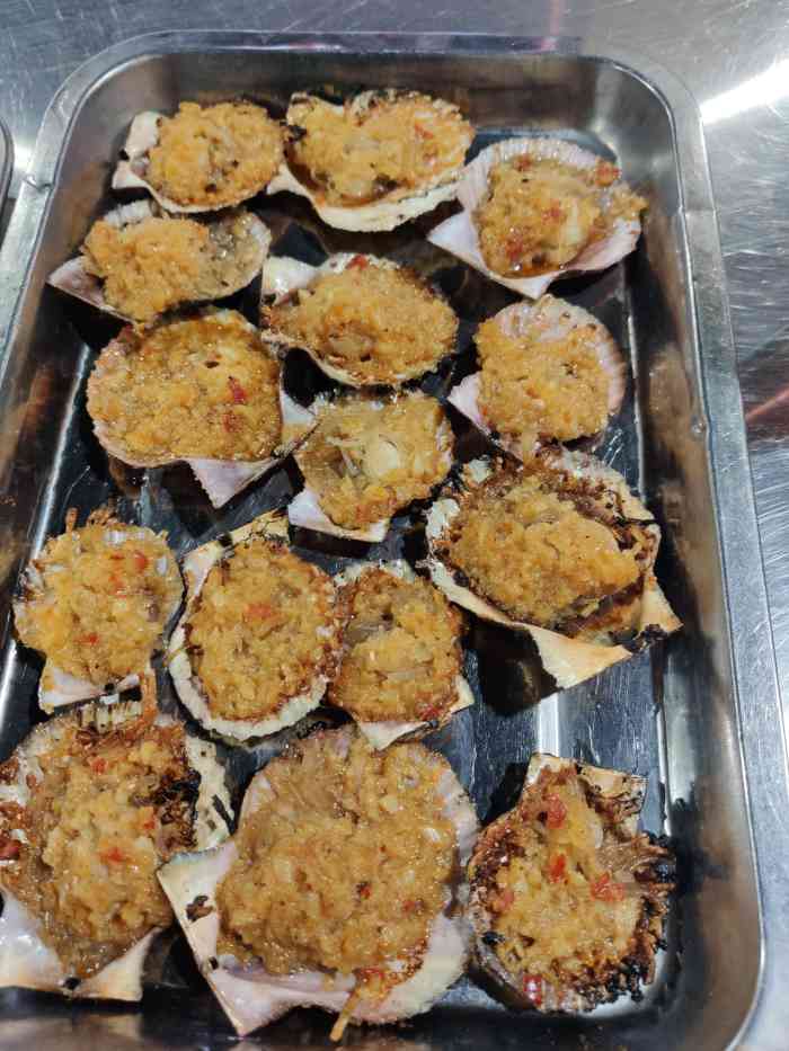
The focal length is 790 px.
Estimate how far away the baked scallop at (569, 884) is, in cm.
27.2
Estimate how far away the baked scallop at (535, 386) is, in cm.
32.9
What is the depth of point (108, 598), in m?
0.292
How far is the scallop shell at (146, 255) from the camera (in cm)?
37.1
